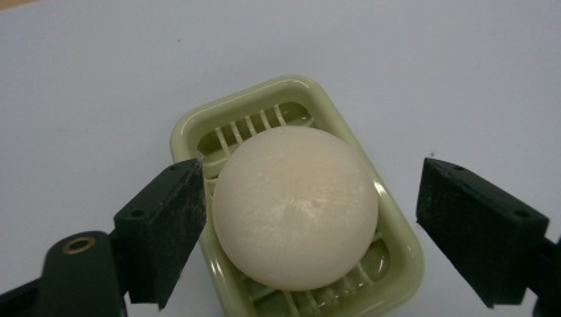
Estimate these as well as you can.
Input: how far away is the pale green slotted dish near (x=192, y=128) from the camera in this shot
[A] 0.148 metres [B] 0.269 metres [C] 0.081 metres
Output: A
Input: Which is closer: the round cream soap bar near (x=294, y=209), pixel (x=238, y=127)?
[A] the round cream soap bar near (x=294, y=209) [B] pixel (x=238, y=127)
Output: A
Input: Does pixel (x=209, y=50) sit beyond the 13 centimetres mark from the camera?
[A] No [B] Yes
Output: B
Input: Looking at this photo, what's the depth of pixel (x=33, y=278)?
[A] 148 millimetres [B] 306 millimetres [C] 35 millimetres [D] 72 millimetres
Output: A
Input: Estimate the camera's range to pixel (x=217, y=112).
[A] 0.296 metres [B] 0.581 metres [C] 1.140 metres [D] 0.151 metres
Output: D
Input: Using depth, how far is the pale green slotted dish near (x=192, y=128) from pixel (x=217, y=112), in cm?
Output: 1.5 centimetres
